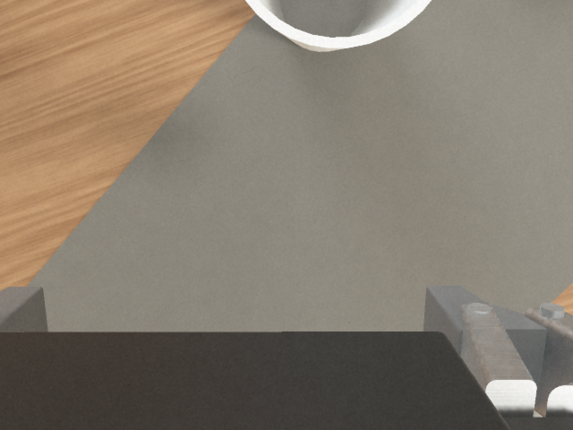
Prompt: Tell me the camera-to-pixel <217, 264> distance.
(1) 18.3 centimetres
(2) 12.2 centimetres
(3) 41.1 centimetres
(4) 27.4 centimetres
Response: (4) 27.4 centimetres

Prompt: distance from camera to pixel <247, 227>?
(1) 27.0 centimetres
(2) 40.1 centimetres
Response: (1) 27.0 centimetres

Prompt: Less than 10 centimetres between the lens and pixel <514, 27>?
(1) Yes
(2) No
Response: (2) No

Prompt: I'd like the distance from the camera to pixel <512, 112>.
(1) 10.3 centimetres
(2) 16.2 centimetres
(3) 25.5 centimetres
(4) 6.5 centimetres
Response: (3) 25.5 centimetres

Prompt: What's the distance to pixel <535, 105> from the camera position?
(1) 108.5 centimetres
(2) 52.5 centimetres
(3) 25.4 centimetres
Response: (3) 25.4 centimetres

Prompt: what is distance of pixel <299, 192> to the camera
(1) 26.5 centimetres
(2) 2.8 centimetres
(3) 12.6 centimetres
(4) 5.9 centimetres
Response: (1) 26.5 centimetres

